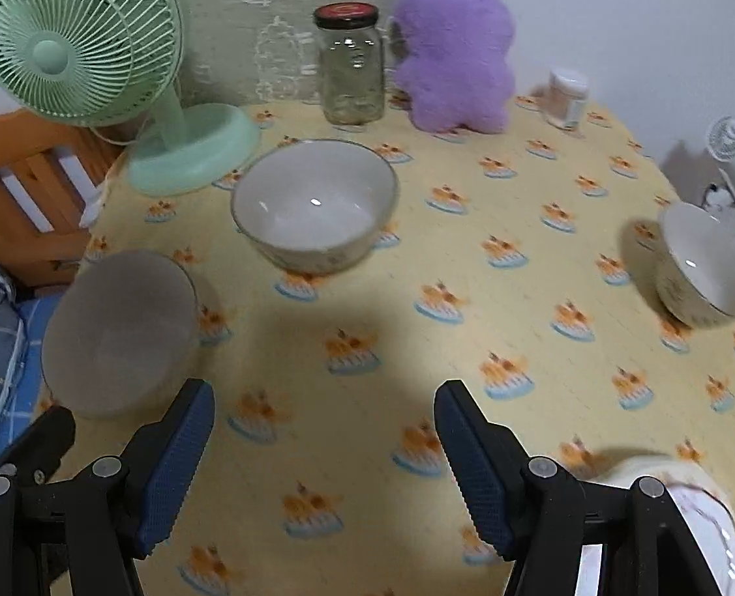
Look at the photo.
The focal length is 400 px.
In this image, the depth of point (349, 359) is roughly 28.8 cm.
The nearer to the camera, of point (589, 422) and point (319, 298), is point (589, 422).
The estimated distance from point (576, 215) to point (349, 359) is 27.2 cm.
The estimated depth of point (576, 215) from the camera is 36.7 cm.
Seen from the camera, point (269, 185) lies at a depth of 31.3 cm.
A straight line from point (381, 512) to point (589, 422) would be 16.3 cm long.
